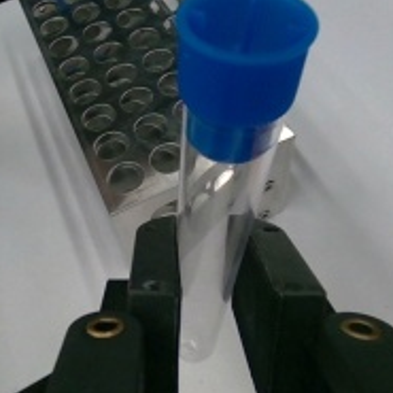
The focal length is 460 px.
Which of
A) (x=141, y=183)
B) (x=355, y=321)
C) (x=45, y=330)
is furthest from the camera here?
(x=45, y=330)

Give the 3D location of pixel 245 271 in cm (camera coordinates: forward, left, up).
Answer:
(9.4, -1.0, -1.5)

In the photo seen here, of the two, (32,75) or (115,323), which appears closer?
(115,323)

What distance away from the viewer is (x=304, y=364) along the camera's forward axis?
7.7cm

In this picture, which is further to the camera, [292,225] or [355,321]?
[292,225]

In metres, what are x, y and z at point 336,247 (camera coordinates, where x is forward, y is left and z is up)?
(0.281, -0.083, -0.031)

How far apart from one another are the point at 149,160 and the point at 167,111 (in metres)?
0.033

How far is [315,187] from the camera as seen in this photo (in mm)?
305

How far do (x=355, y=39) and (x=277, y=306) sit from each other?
0.351 meters

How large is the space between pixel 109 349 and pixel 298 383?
1.36 inches

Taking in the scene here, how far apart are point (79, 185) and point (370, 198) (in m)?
0.193

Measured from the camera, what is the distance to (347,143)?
322 mm

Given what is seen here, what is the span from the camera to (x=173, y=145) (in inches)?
9.39

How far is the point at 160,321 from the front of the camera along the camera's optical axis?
0.243 ft

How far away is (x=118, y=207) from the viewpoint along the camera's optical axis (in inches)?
8.74

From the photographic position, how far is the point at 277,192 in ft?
0.900

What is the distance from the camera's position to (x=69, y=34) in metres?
0.295
